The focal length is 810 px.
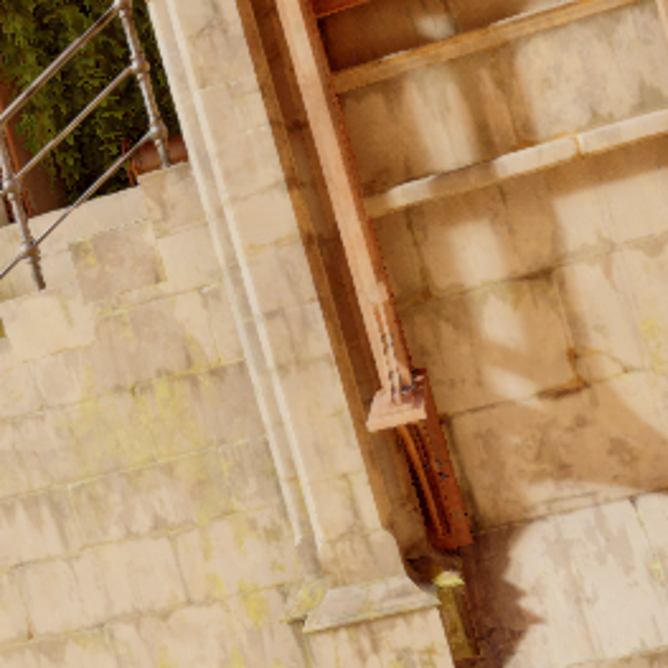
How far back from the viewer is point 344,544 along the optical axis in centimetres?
405

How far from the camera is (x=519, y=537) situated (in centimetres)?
430

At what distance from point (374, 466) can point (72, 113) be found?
586 centimetres

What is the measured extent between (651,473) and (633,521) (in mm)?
258

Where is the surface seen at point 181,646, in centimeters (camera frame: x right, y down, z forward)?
(-82, 165, 450)

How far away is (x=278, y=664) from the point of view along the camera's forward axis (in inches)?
175

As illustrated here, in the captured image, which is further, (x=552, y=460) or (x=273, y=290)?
(x=552, y=460)

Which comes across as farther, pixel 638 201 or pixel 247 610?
pixel 247 610

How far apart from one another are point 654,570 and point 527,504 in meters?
0.65

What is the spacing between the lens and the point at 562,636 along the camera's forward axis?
13.2ft

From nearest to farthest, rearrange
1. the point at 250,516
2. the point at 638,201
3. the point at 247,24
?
1. the point at 247,24
2. the point at 638,201
3. the point at 250,516

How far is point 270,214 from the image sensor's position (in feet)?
12.8

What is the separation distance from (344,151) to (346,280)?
674 mm

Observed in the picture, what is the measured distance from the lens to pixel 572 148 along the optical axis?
3929 mm

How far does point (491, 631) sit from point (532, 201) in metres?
2.13

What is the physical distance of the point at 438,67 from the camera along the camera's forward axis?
13.4 feet

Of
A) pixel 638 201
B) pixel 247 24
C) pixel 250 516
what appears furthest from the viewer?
pixel 250 516

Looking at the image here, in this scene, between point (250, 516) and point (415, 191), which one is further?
point (250, 516)

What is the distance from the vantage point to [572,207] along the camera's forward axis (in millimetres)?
4098

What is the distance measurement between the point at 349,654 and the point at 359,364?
136 cm

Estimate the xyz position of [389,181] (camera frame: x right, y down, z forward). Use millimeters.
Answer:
(288, -807, 4179)

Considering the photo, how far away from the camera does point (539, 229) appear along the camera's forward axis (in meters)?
4.13

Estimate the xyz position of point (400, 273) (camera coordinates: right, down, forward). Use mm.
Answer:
(342, -334, 4233)
